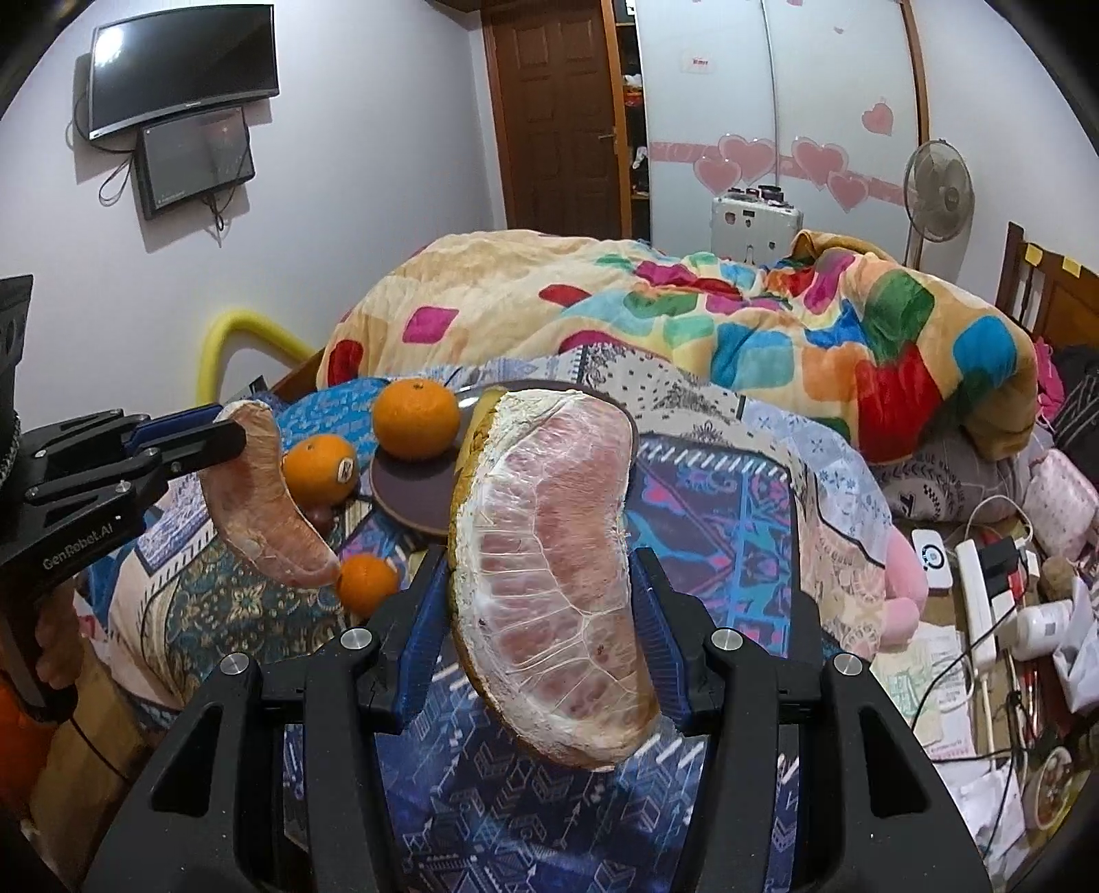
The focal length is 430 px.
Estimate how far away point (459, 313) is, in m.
0.66
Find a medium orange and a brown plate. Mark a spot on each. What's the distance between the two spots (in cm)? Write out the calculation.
Medium orange: at (417, 420), depth ≈ 28.5 cm
Brown plate: at (413, 494), depth ≈ 28.1 cm
Difference across the image ≈ 5.1 cm
Depth difference = 28.5 − 28.1 = 0.4 cm
Distance = √(difference across the image² + depth difference²) = √(5.1² + 0.4²) = 5.1 cm
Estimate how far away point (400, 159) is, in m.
1.61
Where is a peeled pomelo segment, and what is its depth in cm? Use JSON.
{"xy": [257, 519], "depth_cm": 16.4}
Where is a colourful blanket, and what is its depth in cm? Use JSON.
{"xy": [856, 342], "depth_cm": 46.2}
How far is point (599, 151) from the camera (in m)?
2.03
